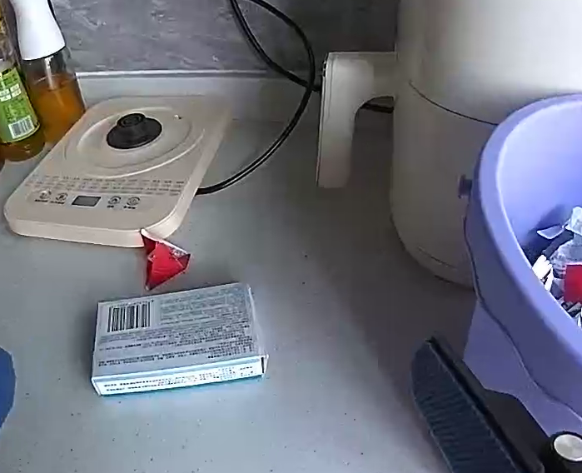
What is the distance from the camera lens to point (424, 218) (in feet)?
1.104

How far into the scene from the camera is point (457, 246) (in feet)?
1.064

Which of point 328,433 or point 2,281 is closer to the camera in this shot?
point 328,433

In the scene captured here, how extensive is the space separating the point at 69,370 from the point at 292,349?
150 millimetres

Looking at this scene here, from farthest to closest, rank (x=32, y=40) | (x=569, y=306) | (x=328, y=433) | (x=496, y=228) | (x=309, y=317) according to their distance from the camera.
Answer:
1. (x=32, y=40)
2. (x=309, y=317)
3. (x=328, y=433)
4. (x=569, y=306)
5. (x=496, y=228)

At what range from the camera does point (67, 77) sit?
1.678 feet

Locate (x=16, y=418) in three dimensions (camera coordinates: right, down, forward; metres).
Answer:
(-0.172, 0.122, 0.283)

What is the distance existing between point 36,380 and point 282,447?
0.171m

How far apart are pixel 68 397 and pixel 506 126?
0.967 ft

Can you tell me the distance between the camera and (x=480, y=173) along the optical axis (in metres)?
0.179

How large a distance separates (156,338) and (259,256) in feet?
0.374

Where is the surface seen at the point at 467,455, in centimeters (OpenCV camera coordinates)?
(3.5, 4.2, 8.9)

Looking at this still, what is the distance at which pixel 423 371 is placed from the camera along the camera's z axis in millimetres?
113

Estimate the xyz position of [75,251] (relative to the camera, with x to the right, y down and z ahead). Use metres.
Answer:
(-0.180, 0.015, 0.403)

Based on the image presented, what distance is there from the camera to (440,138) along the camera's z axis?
0.292 meters

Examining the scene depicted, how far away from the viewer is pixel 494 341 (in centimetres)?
18.3

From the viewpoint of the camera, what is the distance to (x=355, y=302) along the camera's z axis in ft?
1.162

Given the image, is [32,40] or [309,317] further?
[32,40]

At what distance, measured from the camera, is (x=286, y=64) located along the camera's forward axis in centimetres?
51.4

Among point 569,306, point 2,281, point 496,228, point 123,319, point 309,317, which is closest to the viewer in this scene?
point 496,228

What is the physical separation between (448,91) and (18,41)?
0.443 meters

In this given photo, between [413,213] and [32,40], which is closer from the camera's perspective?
[413,213]

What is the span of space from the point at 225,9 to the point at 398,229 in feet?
0.950
